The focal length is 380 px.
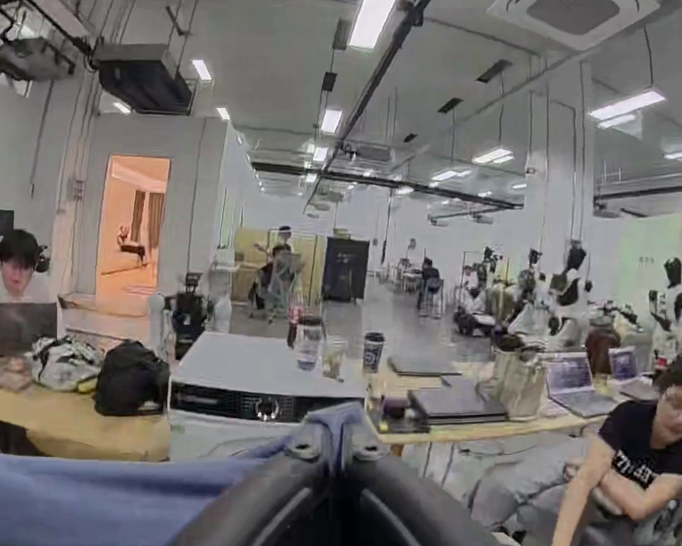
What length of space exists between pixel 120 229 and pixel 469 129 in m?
7.364

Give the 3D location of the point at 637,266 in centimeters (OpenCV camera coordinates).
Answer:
(372.0, -5.6, 382.0)

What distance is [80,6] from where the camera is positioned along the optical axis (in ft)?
12.632

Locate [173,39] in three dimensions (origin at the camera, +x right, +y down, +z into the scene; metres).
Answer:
(-3.211, -4.475, 5.934)

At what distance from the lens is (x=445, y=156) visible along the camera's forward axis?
8306mm

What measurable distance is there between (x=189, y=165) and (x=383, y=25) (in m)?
3.754

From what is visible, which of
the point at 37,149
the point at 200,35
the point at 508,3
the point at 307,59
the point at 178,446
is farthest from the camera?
the point at 307,59

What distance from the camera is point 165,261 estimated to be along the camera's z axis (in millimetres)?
5502

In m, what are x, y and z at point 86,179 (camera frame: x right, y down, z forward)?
(-4.121, -1.499, 5.120)

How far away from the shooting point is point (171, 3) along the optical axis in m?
4.860

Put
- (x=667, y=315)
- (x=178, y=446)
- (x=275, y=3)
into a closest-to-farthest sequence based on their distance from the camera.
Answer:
(x=178, y=446) → (x=667, y=315) → (x=275, y=3)

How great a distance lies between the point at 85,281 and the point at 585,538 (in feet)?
21.537

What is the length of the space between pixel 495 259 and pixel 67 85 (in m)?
7.599

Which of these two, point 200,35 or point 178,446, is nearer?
point 178,446

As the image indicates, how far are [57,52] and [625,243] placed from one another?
8.206 meters

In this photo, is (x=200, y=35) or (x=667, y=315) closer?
(x=667, y=315)

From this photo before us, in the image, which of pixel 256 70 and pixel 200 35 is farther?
pixel 256 70

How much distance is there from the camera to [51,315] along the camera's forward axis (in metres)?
1.128

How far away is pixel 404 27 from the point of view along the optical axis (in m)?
3.356

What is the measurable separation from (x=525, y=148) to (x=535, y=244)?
1971mm

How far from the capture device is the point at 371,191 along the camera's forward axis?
8.119 meters

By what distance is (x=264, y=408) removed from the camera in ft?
3.351

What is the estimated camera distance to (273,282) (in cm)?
542.4
